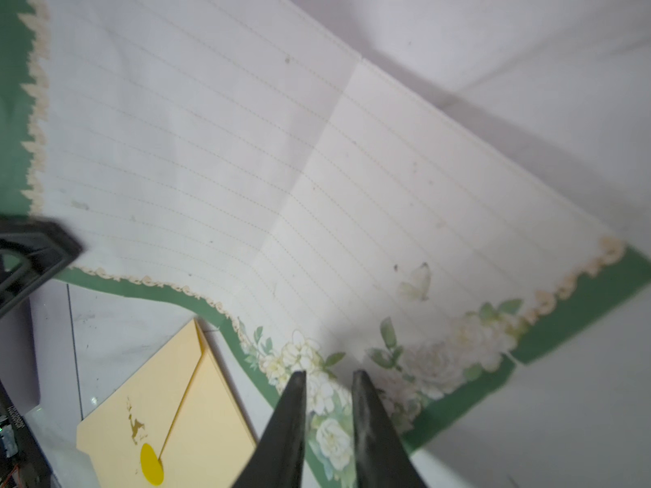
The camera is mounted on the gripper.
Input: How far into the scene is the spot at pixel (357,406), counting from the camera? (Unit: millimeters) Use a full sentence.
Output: The distance from the camera to the spot at pixel (357,406) is 84 mm.
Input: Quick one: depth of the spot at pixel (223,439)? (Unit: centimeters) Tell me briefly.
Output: The depth of the spot at pixel (223,439) is 14.6 cm.
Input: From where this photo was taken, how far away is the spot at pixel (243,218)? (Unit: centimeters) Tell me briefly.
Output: The depth of the spot at pixel (243,218) is 10.5 cm.
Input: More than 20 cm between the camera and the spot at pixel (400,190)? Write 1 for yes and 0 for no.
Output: 0
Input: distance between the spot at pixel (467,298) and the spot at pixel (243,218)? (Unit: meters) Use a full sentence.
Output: A string stretched from the spot at pixel (467,298) to the spot at pixel (243,218) would measure 0.080 m.
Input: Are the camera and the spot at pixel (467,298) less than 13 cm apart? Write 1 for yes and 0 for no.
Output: 1
